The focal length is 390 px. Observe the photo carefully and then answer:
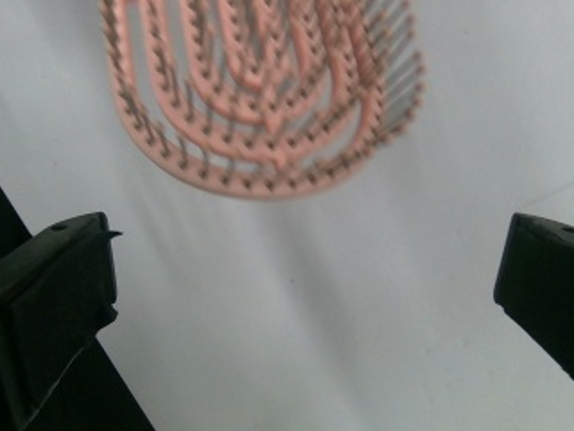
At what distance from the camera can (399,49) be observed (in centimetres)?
16.8

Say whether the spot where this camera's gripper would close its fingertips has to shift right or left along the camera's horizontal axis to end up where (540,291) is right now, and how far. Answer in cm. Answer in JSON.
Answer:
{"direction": "right", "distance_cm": 4.7}

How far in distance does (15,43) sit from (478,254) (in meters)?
0.229

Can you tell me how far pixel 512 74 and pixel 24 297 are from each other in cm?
19.4

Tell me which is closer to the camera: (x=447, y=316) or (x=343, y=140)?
(x=343, y=140)

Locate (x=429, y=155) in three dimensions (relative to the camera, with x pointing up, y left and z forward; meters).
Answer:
(0.027, -0.064, 0.179)

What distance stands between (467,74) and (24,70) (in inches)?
7.56

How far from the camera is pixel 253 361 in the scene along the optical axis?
19.9 centimetres

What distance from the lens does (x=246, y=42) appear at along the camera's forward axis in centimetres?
16.4

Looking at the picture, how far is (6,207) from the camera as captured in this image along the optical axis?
6.92 inches

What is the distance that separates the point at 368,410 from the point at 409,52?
0.178 m

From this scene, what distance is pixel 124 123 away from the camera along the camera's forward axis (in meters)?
0.170

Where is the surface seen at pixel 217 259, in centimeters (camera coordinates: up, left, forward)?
(-2.1, 3.3, 18.6)

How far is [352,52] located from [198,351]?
0.521 ft

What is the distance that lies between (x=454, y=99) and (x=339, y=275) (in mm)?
95

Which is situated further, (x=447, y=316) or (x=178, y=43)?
(x=447, y=316)

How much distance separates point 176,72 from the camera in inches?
6.53

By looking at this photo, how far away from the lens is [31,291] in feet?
0.198

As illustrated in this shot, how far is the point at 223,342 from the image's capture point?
0.641ft

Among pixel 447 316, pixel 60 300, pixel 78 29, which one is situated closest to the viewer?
pixel 60 300

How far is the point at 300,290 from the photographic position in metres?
0.191

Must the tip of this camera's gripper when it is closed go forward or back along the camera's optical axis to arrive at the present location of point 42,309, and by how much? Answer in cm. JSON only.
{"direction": "back", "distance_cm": 5.0}

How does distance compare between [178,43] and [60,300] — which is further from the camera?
[178,43]

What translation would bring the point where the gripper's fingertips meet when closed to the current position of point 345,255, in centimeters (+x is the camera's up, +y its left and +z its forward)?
(-1.3, -2.3, 7.5)

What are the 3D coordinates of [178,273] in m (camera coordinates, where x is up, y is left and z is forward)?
(-0.028, 0.052, 0.186)

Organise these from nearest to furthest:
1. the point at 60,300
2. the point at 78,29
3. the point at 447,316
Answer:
1. the point at 60,300
2. the point at 78,29
3. the point at 447,316

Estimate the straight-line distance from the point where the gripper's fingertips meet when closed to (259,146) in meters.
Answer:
0.074
